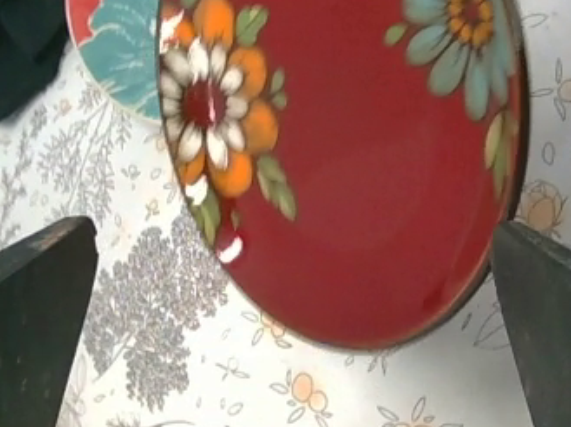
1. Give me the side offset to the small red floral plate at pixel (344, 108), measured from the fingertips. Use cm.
Right by 1.5 cm.
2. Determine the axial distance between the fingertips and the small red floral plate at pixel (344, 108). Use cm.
Roughly 6.3 cm.
